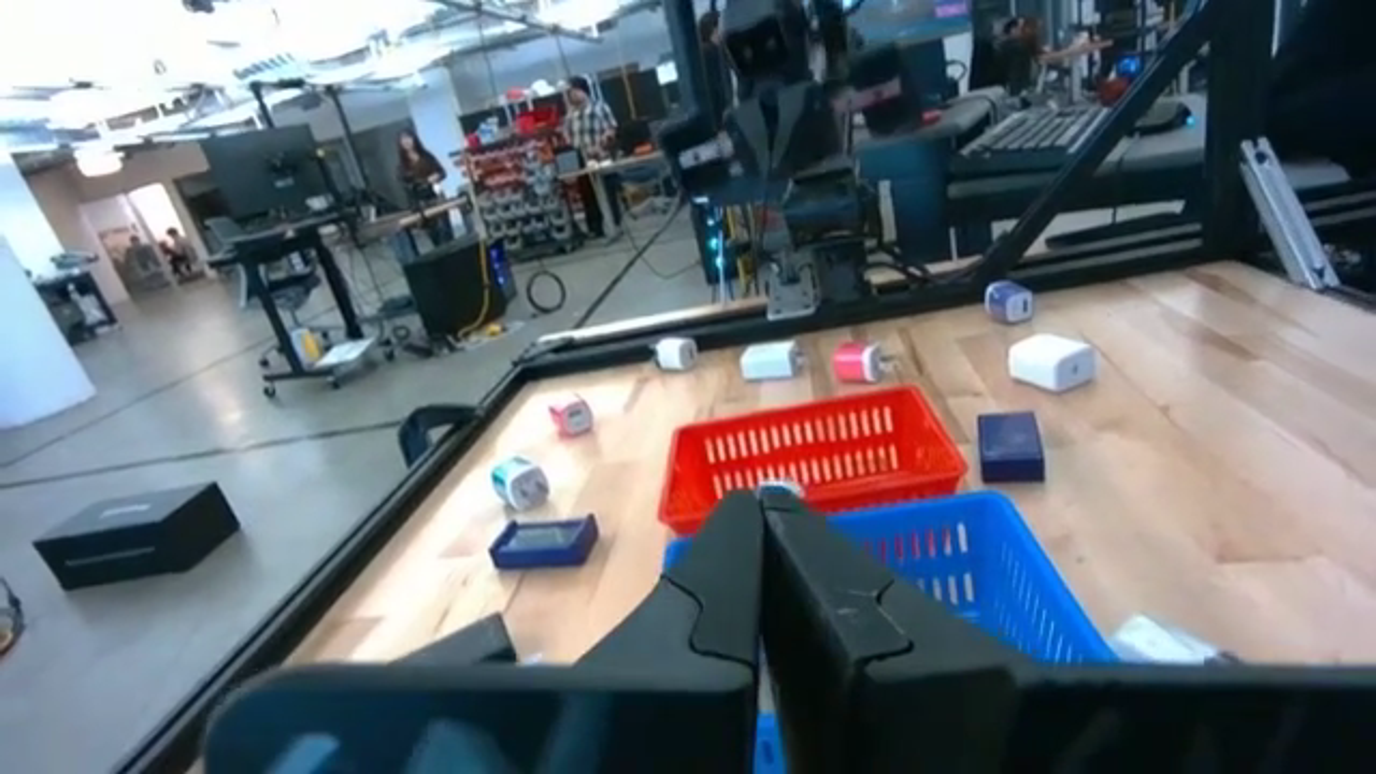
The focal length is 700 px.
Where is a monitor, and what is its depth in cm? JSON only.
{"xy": [265, 162], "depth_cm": 335.8}
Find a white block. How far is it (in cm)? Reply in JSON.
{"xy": [1048, 357], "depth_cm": 49.7}
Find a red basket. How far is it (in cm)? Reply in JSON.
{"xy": [863, 448], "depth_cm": 44.0}
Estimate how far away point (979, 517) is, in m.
0.307
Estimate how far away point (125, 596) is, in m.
2.278
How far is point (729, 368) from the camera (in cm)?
68.6
